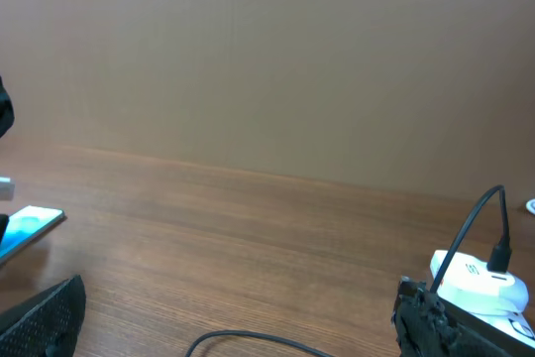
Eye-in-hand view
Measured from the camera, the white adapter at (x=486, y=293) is 28.7 cm away.
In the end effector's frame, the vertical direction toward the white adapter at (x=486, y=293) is down.
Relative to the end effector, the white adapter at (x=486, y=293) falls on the right.
